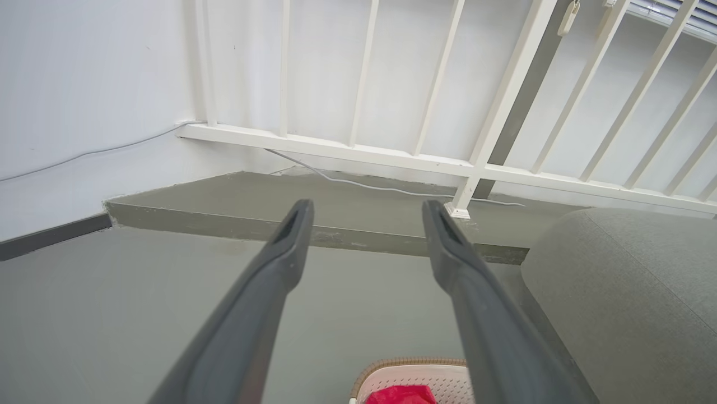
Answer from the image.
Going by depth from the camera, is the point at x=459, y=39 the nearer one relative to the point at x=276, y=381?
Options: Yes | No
No
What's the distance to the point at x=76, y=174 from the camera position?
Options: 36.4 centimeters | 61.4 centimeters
61.4 centimeters
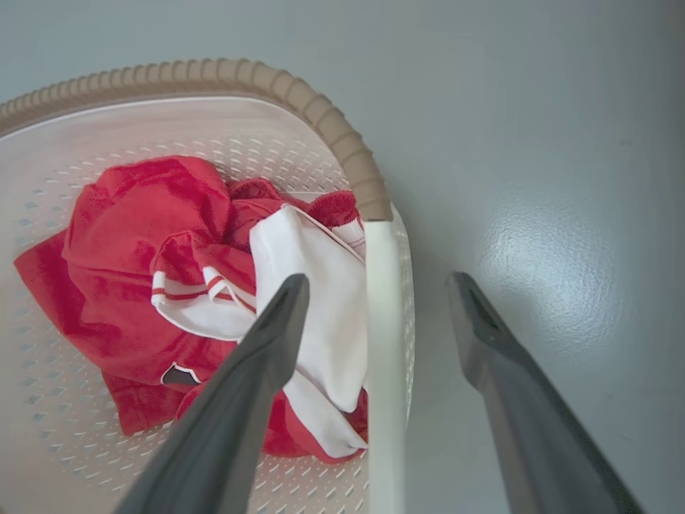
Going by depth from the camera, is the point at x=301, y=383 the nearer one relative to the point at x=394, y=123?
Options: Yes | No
Yes
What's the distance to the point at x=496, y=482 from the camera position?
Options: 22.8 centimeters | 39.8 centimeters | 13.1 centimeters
22.8 centimeters
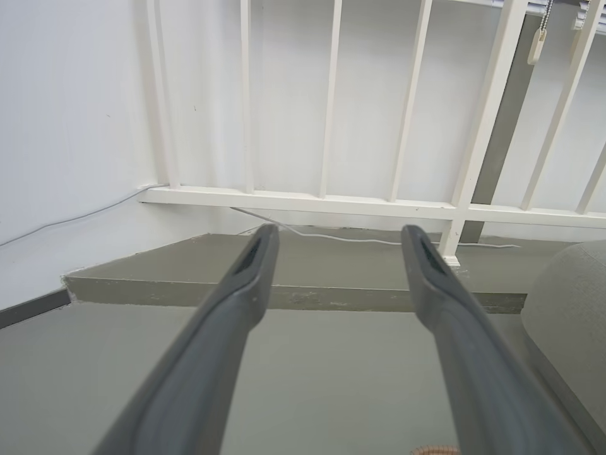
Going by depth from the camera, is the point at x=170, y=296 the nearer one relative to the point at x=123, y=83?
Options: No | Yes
No
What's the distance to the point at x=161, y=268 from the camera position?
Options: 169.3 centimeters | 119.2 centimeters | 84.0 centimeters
84.0 centimeters
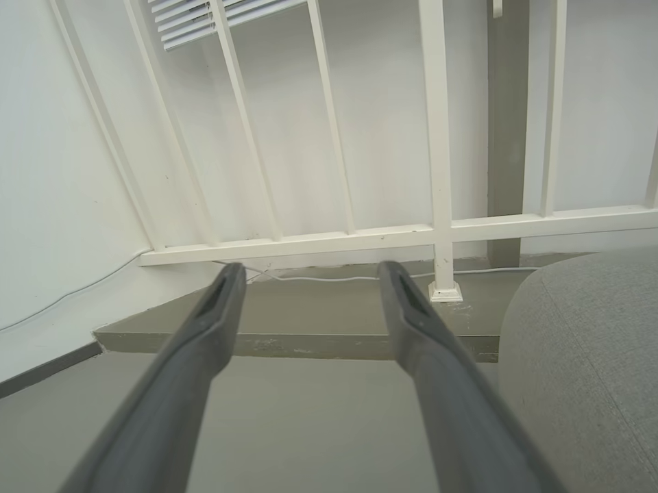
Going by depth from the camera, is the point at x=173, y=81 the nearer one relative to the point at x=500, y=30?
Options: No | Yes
No
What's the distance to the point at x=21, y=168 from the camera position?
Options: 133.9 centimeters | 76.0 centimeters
76.0 centimeters
